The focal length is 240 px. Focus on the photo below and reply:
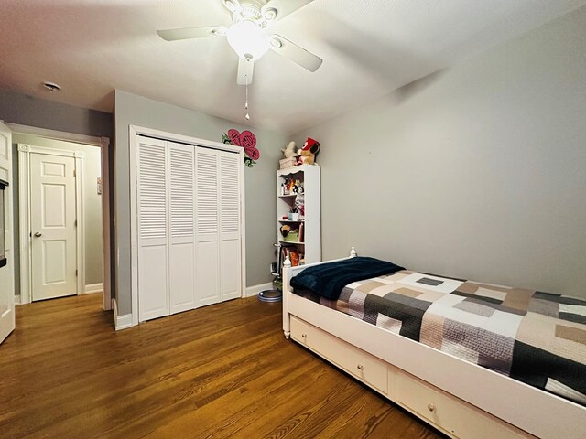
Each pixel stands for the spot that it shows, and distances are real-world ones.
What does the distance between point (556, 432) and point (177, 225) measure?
10.1 feet

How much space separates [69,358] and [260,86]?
2.90m

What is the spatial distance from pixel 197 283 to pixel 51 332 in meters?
1.39

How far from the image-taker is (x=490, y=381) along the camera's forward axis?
3.34ft

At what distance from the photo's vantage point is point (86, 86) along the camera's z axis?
2.29 m

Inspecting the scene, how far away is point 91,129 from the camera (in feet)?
9.11

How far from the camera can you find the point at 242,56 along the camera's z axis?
140cm

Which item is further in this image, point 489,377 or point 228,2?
point 228,2

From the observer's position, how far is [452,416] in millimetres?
1147

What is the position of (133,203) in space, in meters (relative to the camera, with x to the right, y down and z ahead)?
(-1.67, -0.17, 2.47)

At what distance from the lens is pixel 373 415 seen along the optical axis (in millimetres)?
1327

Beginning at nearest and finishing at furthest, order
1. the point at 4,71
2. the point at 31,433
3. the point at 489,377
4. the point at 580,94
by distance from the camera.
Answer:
the point at 489,377 < the point at 31,433 < the point at 580,94 < the point at 4,71

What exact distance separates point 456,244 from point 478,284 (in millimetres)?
409

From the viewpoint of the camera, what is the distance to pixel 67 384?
1.61 m

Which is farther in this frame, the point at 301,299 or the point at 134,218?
the point at 134,218

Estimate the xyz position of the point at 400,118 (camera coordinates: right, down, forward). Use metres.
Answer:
(1.10, -1.03, 2.42)

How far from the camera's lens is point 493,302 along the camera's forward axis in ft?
4.60

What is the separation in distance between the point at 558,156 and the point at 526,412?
1619 mm

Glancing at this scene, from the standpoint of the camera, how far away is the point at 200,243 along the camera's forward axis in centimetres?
295

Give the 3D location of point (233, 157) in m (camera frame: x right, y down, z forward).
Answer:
(-0.80, -0.83, 3.20)

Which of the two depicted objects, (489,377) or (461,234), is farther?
(461,234)

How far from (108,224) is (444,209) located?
371 centimetres

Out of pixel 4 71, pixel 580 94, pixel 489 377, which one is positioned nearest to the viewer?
pixel 489 377
